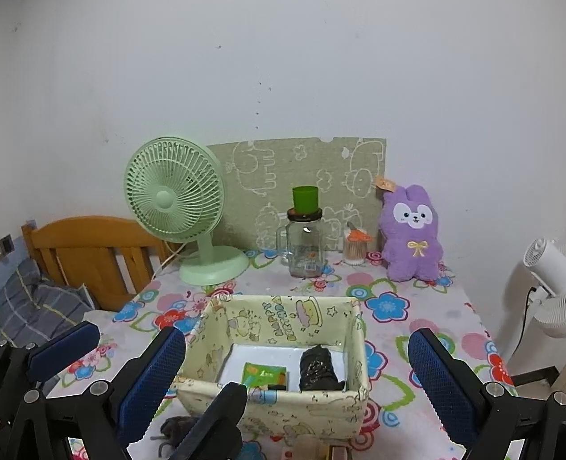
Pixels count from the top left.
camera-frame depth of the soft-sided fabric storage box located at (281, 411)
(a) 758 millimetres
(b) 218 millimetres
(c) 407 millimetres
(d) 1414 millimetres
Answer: b
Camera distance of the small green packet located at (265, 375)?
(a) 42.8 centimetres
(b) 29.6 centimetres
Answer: b
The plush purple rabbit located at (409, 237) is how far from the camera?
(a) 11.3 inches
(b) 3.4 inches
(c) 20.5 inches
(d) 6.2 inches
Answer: c
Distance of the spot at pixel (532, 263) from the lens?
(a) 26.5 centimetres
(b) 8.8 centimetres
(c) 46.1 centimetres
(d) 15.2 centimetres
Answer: c
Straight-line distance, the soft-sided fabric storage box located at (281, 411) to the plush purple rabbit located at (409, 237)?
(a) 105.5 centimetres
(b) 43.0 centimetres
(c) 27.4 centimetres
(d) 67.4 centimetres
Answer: b
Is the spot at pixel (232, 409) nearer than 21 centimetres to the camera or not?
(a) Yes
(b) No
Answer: a
